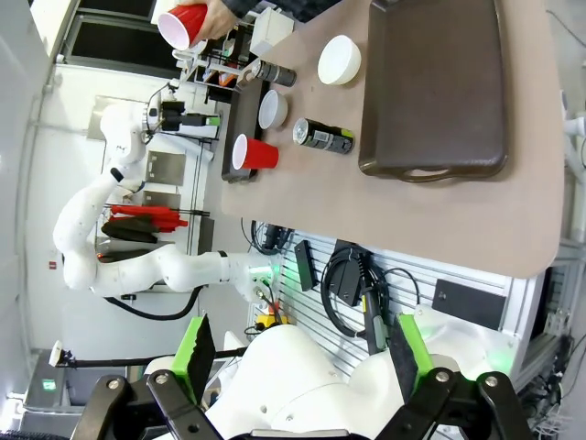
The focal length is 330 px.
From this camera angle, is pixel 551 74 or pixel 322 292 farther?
pixel 322 292

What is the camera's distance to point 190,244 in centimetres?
447.9

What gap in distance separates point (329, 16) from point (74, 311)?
4.64 m

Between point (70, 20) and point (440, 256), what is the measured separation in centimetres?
512.4

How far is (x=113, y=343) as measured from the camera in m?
4.05

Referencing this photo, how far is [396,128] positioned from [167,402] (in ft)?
1.82

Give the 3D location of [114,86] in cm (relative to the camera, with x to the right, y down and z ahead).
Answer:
(-237.0, -186.0, 368.9)

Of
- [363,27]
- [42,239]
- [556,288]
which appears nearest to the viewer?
[363,27]

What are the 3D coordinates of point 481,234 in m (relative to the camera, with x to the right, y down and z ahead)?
(0.257, 0.010, 0.406)

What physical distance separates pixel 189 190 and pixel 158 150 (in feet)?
2.30

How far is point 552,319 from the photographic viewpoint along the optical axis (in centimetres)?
75.1

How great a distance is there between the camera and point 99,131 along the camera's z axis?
3689 millimetres

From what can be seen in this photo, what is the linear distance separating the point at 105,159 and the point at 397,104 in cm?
422.5

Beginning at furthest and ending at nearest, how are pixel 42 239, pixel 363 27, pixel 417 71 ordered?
pixel 42 239
pixel 363 27
pixel 417 71

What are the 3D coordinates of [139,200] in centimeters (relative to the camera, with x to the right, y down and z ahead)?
(-207.3, -36.1, 413.9)

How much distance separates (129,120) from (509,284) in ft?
3.12

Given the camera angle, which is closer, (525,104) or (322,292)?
(525,104)

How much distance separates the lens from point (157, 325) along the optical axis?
4332 mm

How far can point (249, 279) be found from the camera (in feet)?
3.75

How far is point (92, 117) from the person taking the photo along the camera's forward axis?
3.62 m

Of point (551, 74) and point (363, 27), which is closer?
point (551, 74)

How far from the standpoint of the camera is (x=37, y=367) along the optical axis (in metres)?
3.39

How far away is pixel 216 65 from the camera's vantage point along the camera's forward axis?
292.7 cm
